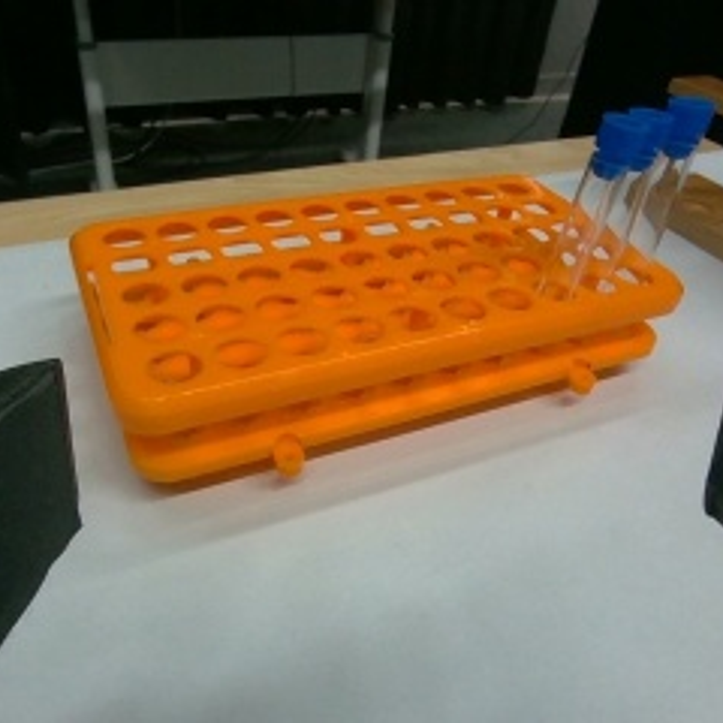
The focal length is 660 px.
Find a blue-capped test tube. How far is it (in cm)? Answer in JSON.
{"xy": [619, 140], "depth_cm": 22.6}
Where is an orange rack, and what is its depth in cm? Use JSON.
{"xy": [308, 323], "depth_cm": 23.9}
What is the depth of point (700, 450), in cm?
27.4
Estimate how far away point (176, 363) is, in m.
0.222
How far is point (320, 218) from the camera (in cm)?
31.5
